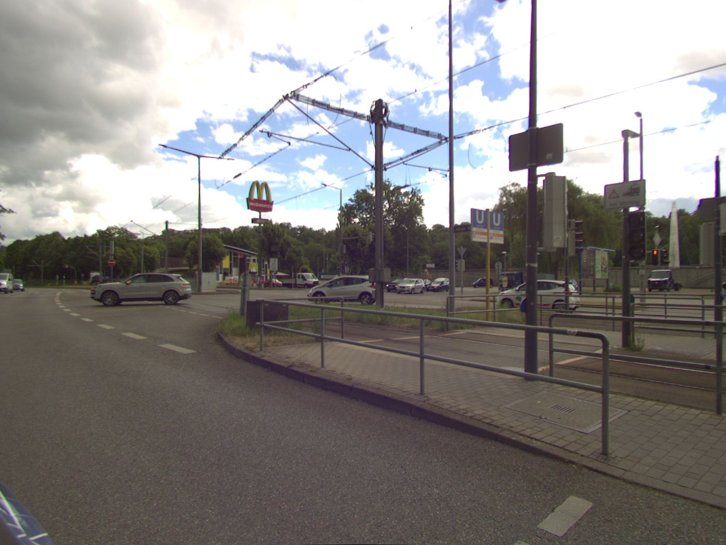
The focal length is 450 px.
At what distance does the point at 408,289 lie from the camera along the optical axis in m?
49.5

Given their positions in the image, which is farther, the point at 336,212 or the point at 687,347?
the point at 336,212

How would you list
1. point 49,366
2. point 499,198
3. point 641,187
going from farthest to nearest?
point 499,198
point 641,187
point 49,366

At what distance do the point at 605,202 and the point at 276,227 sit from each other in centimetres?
4249

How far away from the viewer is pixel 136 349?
9.49m

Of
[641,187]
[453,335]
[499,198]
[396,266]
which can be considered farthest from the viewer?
[396,266]

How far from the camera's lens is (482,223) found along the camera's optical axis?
43.0ft

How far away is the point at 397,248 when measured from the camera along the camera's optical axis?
75.2 meters

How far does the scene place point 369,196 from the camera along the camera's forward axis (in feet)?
226

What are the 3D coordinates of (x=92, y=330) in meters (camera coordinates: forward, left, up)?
(13.46, 8.06, -1.67)

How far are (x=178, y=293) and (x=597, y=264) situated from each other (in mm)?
36679

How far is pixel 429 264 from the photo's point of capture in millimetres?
79145

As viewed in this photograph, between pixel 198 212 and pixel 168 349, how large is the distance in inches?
1176

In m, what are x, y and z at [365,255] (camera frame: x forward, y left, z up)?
(61.83, -0.31, 2.25)

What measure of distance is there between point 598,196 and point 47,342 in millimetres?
64858

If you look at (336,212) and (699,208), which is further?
(336,212)

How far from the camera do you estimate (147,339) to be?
1106 centimetres

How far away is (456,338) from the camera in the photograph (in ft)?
34.5

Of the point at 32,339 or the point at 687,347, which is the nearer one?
the point at 687,347

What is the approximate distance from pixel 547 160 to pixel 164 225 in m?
48.7

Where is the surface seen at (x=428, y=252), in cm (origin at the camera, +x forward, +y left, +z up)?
(7107, -1021, 306)

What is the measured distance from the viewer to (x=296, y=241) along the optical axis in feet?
210

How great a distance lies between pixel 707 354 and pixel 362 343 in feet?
20.4
